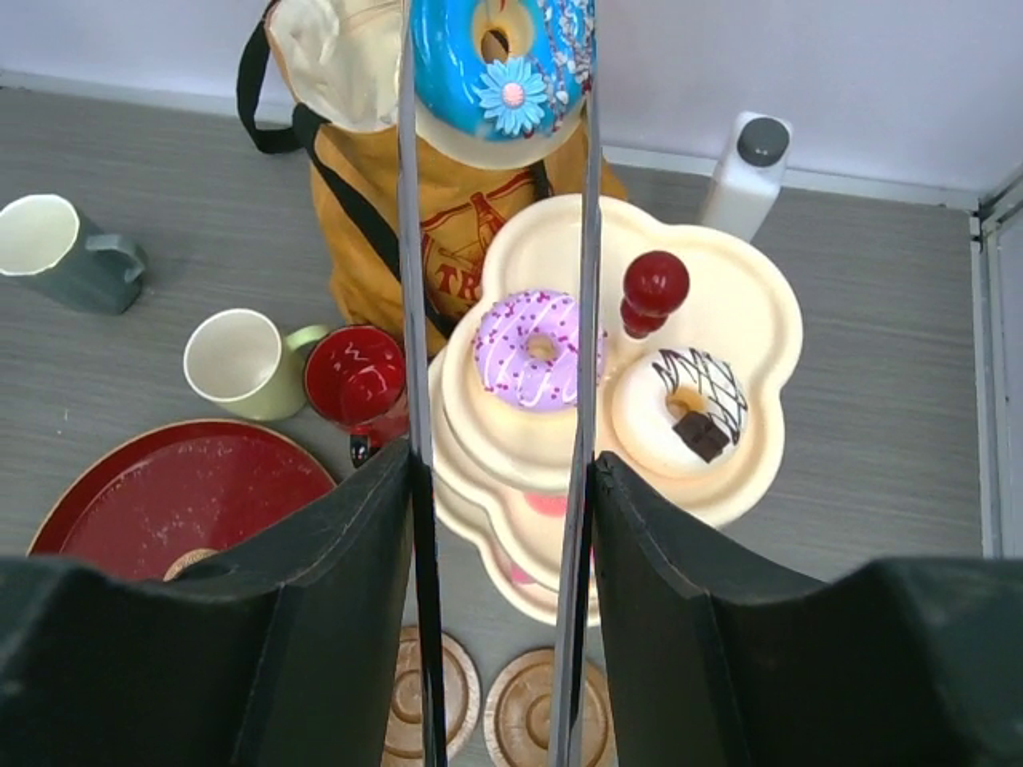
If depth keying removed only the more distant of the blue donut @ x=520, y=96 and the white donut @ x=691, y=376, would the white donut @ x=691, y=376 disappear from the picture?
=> yes
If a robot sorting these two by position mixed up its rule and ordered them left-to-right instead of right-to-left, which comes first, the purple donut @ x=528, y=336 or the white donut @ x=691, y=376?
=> the purple donut
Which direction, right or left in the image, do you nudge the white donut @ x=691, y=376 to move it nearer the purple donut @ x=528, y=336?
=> left
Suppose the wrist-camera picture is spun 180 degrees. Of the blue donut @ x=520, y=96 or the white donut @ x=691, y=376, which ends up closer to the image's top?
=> the white donut
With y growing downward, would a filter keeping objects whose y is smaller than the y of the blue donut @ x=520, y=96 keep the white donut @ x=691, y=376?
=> no
